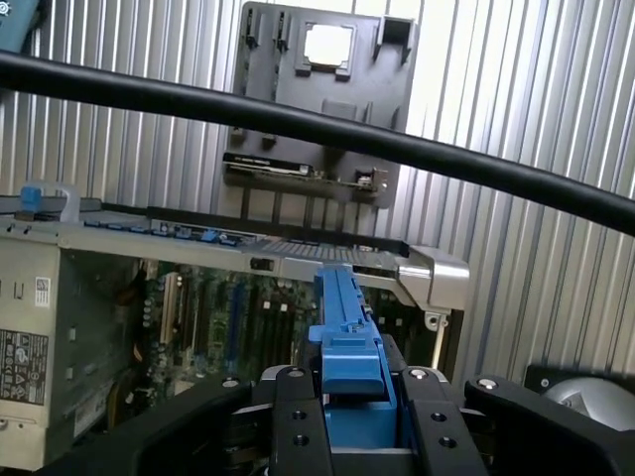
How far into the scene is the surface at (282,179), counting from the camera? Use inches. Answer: Looks like 18.6 inches.
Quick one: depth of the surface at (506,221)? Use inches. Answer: About 18.6 inches from the camera.
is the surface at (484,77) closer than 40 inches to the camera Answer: Yes.
